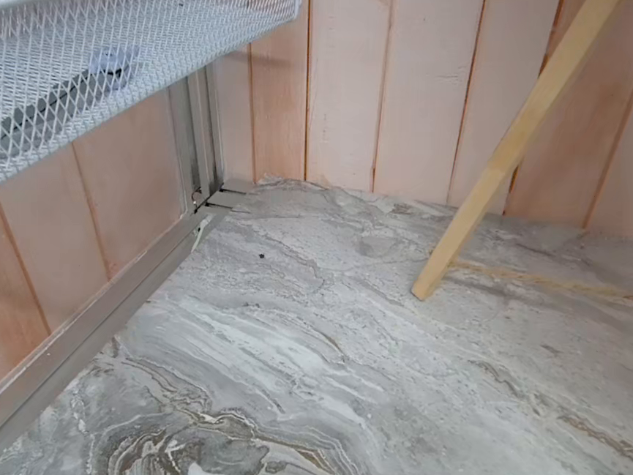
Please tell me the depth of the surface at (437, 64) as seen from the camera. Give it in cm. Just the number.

41.6

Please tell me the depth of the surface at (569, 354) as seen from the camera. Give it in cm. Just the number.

28.7

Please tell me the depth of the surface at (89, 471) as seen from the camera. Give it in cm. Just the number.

21.7

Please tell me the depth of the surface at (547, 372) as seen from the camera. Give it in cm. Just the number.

27.5

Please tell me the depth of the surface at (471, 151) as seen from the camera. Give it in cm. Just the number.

42.9

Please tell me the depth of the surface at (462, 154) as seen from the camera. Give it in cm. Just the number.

43.2

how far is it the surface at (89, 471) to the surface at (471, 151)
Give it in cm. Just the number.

35.8

